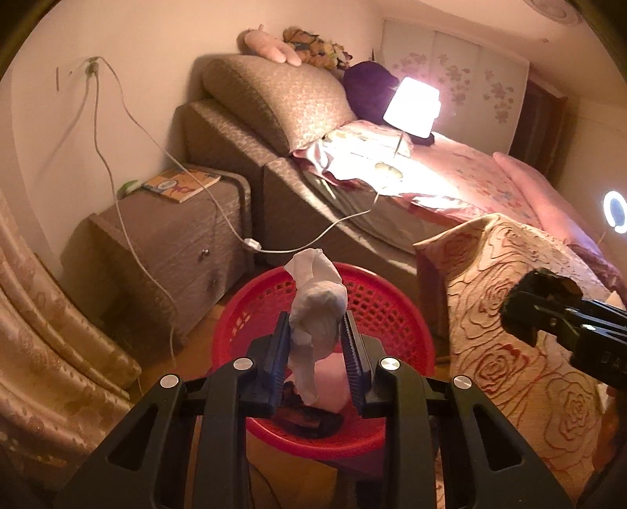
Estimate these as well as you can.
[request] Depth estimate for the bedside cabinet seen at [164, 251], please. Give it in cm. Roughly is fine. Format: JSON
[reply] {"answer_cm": 54}
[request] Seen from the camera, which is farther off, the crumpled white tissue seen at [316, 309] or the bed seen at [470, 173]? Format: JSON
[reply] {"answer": "bed"}
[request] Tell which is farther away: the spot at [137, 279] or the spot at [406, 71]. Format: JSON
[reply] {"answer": "spot at [406, 71]"}
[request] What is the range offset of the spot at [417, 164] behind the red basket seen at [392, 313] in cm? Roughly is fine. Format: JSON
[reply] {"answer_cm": 65}
